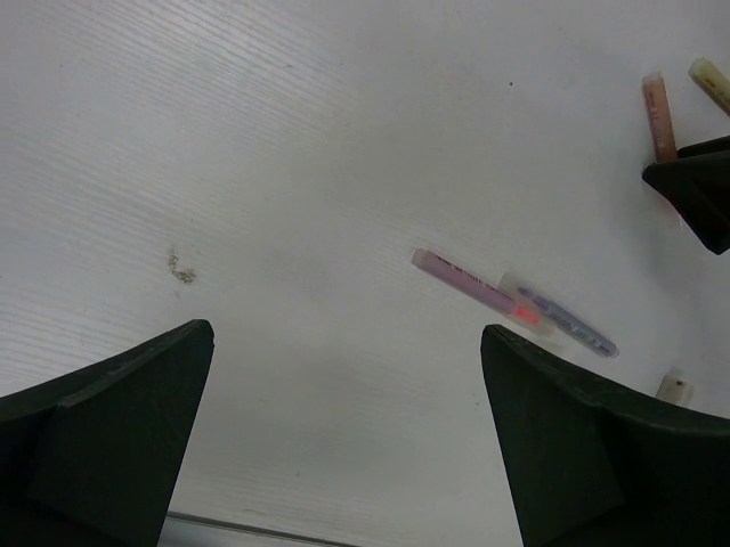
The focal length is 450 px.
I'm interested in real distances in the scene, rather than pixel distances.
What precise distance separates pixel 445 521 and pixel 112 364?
0.294 metres

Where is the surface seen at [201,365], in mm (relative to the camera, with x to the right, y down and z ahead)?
(-50, 27, 141)

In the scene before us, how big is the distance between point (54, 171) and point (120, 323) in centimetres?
8.3

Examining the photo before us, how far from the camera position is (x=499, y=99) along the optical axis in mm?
284

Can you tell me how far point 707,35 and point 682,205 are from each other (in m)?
0.137

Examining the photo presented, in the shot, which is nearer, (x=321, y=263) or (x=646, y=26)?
(x=321, y=263)

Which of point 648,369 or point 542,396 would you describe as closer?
point 542,396

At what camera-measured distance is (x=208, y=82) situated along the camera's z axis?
0.766ft

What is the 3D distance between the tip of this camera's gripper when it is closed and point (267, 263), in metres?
0.121

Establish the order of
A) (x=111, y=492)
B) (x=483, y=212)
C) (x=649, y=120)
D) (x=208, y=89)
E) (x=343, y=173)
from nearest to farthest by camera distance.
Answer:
(x=111, y=492)
(x=208, y=89)
(x=343, y=173)
(x=483, y=212)
(x=649, y=120)

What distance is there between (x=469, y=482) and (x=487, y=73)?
0.281 m

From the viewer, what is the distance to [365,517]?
0.991 ft

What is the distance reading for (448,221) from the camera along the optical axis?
286 mm

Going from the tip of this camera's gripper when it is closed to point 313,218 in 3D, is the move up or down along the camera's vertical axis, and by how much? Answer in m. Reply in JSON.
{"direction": "up", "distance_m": 0.053}

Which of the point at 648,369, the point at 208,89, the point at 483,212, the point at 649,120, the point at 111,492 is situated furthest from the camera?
the point at 648,369

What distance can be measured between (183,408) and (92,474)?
42 millimetres

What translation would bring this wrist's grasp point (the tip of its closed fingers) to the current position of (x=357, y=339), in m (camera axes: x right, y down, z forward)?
(0.004, 0.020, 0.131)

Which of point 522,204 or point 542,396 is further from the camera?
point 522,204

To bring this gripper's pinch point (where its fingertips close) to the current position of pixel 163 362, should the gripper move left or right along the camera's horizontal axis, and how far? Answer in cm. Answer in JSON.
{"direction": "left", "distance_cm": 4.5}

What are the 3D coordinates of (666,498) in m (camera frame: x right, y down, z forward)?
(0.042, 0.030, 0.060)

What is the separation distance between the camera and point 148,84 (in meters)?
0.226

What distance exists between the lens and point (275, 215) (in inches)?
10.00

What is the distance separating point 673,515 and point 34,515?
0.097 meters

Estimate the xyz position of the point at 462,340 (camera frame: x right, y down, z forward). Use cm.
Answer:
(6.9, 4.0, 30.2)

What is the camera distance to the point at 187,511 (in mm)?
266

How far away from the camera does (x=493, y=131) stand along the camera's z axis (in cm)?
28.6

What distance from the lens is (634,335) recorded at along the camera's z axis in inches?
13.67
